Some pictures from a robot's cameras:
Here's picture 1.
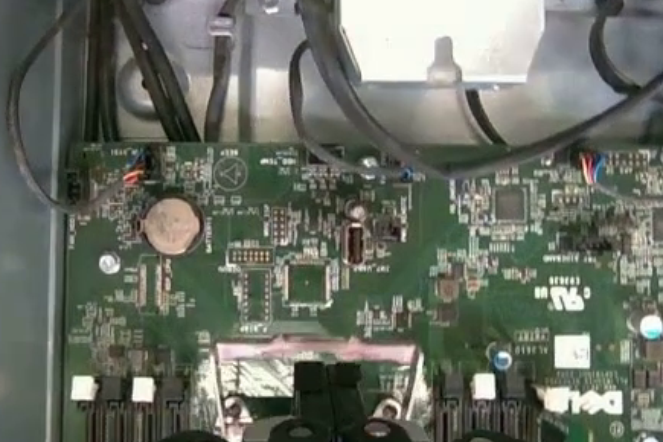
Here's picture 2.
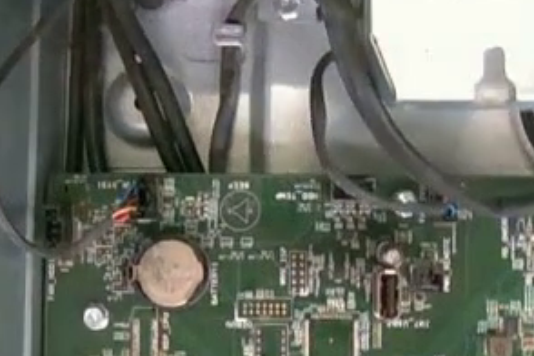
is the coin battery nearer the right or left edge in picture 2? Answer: left
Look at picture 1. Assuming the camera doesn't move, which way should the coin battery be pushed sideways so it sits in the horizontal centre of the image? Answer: right
